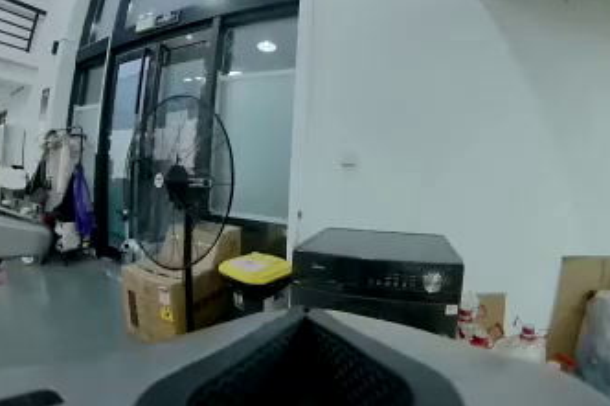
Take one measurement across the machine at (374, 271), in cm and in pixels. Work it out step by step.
Actual span ~ 59.0 cm
Edge pixels: (293, 256), (461, 289)
Span in the image = sqrt((461 - 293)**2 + (289 - 256)**2) = 171 px
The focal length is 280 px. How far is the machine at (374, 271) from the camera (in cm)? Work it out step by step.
Depth = focal length * actual span / span in the image = 280 * 59.0 / 171 = 96.6 cm
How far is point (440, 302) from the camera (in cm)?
81.9
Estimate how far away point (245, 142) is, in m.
2.393
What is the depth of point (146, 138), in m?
2.752
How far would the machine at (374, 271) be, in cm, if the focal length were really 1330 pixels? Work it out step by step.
Depth = focal length * actual span / span in the image = 1330 * 59.0 / 171 = 458.9 cm
